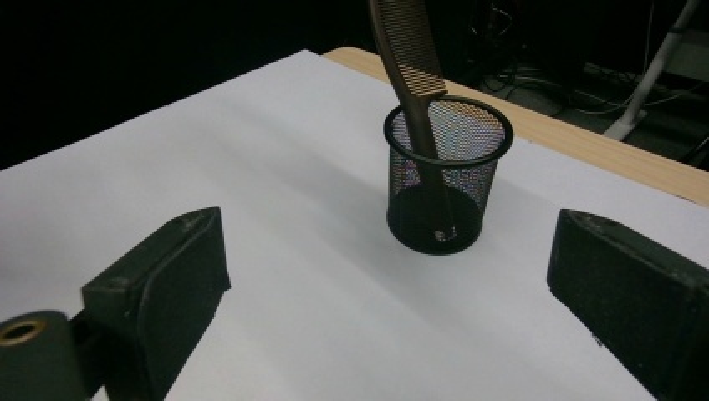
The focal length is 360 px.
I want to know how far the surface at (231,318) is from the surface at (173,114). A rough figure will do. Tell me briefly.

It's about 329 mm.

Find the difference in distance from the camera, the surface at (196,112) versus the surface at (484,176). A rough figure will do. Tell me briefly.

The surface at (196,112) is farther by 231 mm.

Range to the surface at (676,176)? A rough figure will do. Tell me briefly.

The surface at (676,176) sits about 383 mm away.

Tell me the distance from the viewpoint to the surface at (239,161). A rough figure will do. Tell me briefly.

Around 402 mm.

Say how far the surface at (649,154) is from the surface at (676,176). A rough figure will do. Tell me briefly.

Just about 39 mm.

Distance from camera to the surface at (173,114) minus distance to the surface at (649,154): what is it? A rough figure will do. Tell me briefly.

The surface at (173,114) is 68 mm farther back.

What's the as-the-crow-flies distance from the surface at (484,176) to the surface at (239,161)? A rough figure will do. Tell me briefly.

Around 266 mm, point to point.

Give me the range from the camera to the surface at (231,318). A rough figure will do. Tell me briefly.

267 mm.

